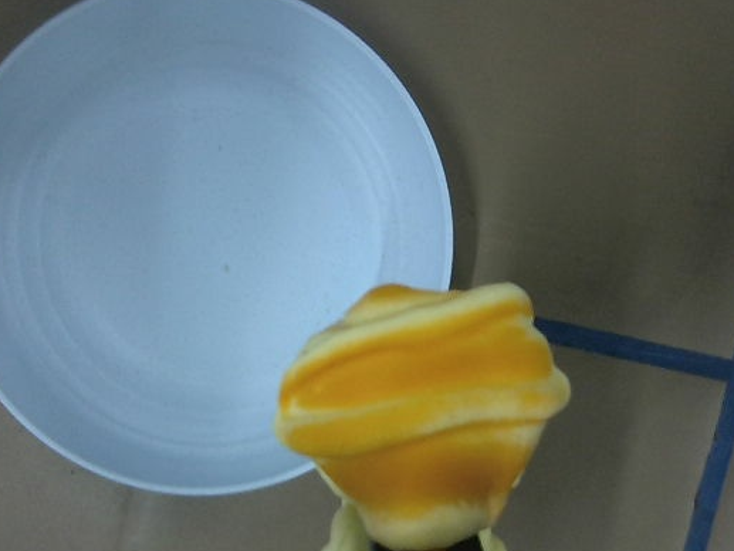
Looking at this photo, what's the depth of point (604, 445)?
Answer:
28.7 cm
What's the z-distance of point (63, 95) from the camera?
Answer:
27.1 cm
Point (369, 39) and point (416, 431): which of them is farther from the lens?
Answer:
point (369, 39)
Of point (368, 504) and point (311, 90), which one is farther from the camera?
Answer:
point (311, 90)
Report the depth value at point (623, 7).
Answer:
28.5 cm
Find the distance between point (63, 95) and point (311, 90).
Answer:
10.1 cm
